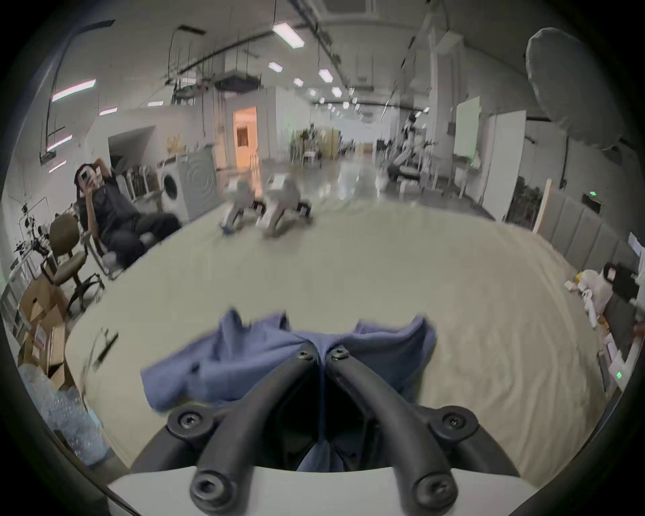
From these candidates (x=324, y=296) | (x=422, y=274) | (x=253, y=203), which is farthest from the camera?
(x=253, y=203)

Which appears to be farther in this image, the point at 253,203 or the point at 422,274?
the point at 253,203

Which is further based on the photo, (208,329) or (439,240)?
(439,240)

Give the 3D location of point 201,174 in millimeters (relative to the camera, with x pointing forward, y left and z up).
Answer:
(1853, 1470, 1014)

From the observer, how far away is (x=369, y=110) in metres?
5.143

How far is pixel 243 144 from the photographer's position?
5792 millimetres

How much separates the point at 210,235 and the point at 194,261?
163 mm

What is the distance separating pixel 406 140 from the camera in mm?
3110

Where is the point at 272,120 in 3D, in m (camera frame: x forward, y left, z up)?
(5.239, 1.712, 4.715)

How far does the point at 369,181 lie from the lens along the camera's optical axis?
3.777 m

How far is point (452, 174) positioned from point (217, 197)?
16.834 ft

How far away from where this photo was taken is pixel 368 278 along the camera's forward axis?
0.394 meters

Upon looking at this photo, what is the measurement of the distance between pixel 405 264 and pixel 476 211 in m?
3.336

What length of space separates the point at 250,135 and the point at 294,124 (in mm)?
1674

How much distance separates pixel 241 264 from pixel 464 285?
53.7 cm

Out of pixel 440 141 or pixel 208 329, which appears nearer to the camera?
pixel 208 329

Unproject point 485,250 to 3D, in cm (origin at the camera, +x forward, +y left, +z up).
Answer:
(49.8, -55.9, 2.6)

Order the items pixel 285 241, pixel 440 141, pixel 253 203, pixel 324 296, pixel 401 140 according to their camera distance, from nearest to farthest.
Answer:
pixel 324 296 < pixel 285 241 < pixel 253 203 < pixel 401 140 < pixel 440 141

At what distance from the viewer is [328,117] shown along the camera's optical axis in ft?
18.468

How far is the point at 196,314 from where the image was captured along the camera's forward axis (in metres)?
0.296

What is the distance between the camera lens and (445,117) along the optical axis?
3563 mm

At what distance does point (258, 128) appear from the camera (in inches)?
215.94

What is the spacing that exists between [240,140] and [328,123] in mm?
3286
